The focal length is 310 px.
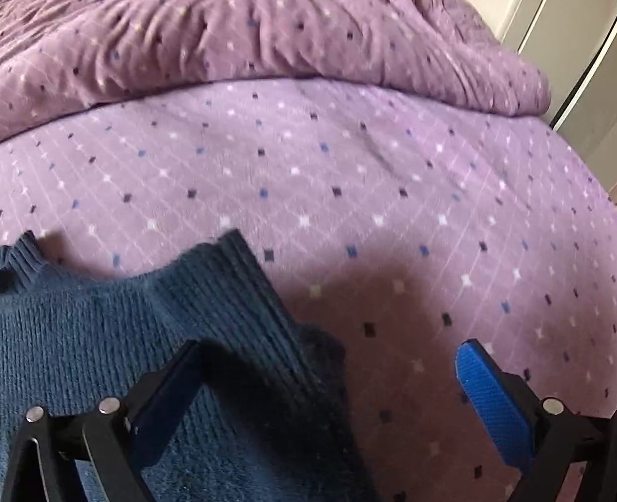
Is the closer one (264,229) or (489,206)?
(264,229)

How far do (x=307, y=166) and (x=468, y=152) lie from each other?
17.9cm

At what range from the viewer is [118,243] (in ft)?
0.589

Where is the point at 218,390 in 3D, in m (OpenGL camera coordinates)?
(-0.035, -0.053, -0.106)

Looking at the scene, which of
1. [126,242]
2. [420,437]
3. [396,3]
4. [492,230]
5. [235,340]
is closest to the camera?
[235,340]

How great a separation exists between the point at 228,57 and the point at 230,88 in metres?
0.036

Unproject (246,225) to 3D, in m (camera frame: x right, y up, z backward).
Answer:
(-0.041, 0.016, -0.197)

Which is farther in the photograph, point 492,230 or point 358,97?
point 358,97

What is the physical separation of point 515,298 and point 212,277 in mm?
203

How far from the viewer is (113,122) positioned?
0.248m

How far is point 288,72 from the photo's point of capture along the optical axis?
302mm

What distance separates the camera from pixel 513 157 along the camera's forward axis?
0.306 meters

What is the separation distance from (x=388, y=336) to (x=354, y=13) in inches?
13.07

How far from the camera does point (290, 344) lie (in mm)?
106

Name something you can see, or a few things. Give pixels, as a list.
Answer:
- jumper (54, 347)

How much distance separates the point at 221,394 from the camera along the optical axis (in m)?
0.106

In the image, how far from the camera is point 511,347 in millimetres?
166

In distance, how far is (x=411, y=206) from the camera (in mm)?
222
